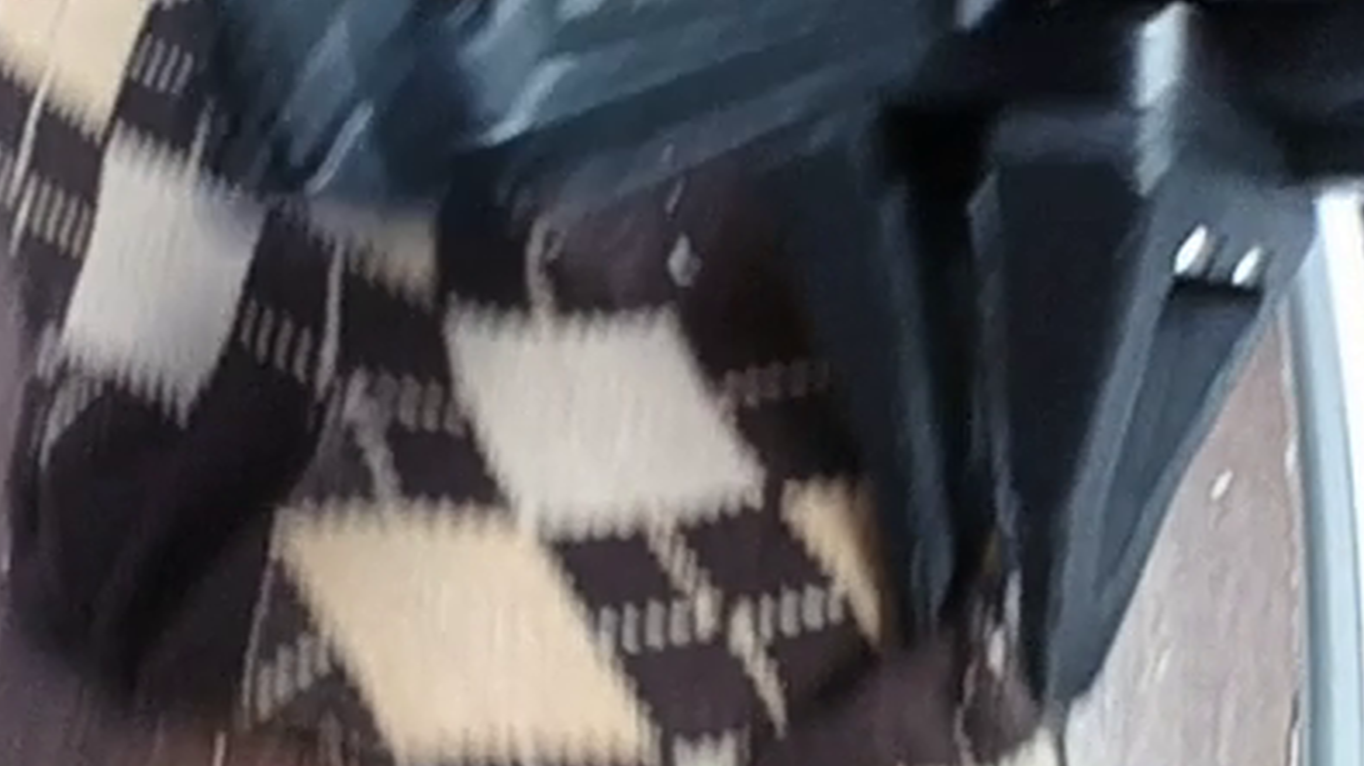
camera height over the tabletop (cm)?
16.0
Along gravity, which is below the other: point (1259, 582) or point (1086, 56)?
point (1259, 582)
